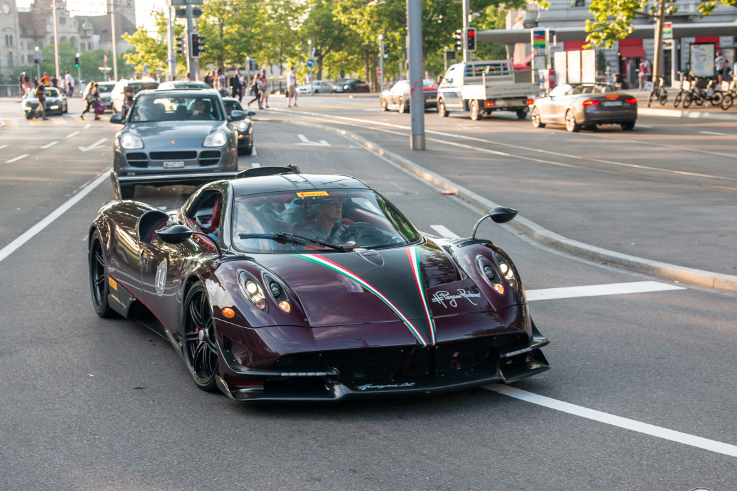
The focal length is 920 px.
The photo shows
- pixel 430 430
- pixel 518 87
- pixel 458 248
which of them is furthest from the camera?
pixel 518 87

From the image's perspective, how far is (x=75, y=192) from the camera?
53.6ft

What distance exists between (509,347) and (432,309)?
522 millimetres

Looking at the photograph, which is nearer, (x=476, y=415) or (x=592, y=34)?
(x=476, y=415)

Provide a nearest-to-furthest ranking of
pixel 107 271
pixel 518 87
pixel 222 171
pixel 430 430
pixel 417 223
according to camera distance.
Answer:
1. pixel 430 430
2. pixel 107 271
3. pixel 417 223
4. pixel 222 171
5. pixel 518 87

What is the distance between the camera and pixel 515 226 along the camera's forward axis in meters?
12.3

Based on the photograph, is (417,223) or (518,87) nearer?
(417,223)

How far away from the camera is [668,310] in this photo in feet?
24.9

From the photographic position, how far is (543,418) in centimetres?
491

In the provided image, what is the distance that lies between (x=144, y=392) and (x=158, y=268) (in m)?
1.11

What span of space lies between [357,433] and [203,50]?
144ft

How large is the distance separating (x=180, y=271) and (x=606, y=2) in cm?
3344

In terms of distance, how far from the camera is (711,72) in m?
47.2

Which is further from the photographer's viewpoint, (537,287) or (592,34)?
(592,34)

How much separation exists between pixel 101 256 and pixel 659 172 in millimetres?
13109

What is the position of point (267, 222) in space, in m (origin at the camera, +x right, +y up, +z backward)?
(-0.65, 0.15, -5.94)

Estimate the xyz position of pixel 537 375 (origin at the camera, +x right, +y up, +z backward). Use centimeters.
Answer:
(105, -81, -575)

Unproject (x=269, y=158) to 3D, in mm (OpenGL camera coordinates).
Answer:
(-2371, 2090, -22038)

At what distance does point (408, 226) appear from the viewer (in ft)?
20.6

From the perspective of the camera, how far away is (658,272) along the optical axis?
355 inches

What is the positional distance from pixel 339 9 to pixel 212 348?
68895mm

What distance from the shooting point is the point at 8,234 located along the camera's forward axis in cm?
1186

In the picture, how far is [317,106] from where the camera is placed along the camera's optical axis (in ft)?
176
